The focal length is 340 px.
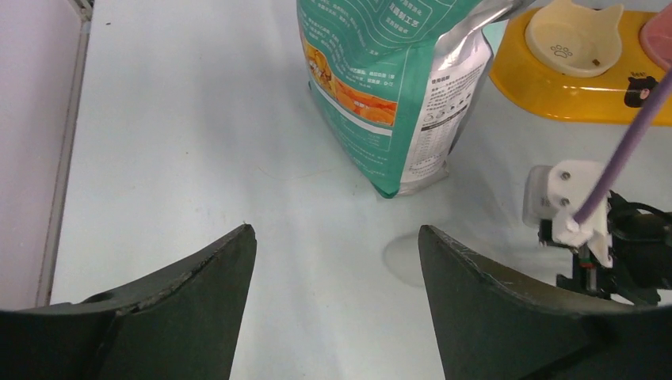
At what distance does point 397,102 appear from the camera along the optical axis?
10.73 inches

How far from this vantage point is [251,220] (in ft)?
1.31

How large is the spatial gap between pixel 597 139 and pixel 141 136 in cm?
61.5

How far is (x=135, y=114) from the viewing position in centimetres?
45.5

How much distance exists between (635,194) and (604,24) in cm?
25.3

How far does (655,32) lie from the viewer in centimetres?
49.2

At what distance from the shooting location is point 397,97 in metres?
0.27

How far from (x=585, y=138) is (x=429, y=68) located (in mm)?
353

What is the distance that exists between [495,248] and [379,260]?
5.41 inches

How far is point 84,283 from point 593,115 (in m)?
0.67

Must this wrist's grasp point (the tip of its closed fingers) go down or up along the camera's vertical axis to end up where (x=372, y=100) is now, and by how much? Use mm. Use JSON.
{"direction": "up", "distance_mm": 93}

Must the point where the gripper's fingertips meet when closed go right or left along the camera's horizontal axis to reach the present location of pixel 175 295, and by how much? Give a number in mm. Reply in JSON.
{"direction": "left", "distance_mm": 36}

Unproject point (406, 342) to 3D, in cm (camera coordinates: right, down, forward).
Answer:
(7.0, 15.6, 34.9)

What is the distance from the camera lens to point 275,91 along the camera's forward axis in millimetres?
478

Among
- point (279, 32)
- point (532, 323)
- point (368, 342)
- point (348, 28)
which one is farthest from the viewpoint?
point (279, 32)

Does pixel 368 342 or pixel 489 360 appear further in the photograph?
pixel 368 342

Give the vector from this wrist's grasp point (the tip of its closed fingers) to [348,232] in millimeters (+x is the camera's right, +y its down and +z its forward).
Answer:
(14, 31, 248)

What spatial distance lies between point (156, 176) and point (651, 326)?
0.46m

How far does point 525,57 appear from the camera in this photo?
474 mm

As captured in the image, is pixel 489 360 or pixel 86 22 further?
pixel 86 22

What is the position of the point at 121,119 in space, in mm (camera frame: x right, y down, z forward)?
(-290, -96, 452)

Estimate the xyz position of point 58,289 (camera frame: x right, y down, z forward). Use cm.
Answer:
(-29.9, 10.5, 35.9)

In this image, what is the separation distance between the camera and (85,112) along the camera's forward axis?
0.45 meters

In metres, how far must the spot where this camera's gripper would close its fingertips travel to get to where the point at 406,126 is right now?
0.17

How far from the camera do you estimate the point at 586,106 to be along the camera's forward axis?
468mm

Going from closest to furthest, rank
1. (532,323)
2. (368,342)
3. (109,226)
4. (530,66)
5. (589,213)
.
1. (532,323)
2. (589,213)
3. (368,342)
4. (109,226)
5. (530,66)

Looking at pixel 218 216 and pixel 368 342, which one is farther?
pixel 218 216
